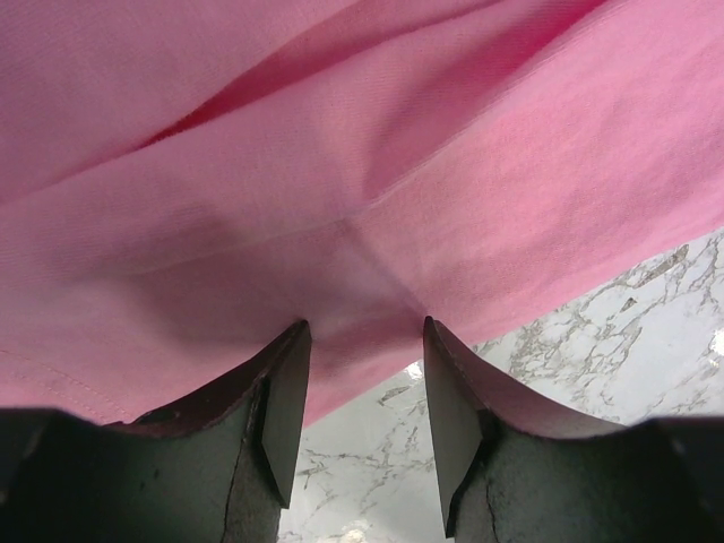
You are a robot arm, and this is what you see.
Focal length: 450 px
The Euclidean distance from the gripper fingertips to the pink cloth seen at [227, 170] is 6.9 centimetres.
